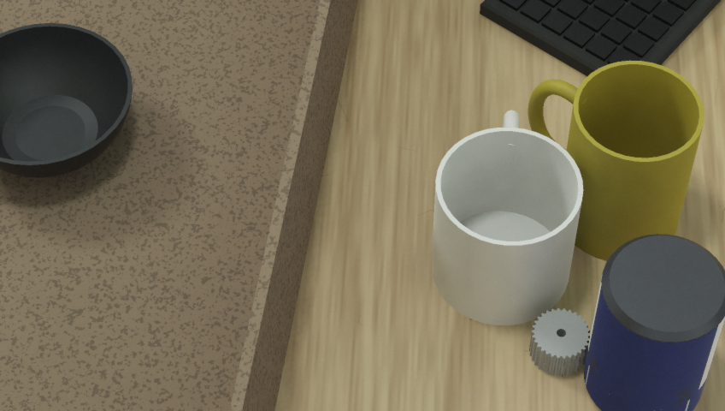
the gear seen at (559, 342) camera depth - 41.4 inches
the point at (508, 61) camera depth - 47.9 inches
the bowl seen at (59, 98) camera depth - 46.7 inches
